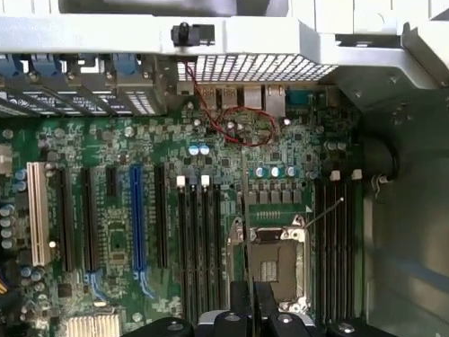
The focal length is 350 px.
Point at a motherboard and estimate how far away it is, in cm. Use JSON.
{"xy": [122, 211], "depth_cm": 31.2}
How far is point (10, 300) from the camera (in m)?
0.247
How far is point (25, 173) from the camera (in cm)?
29.4
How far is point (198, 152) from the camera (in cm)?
31.5
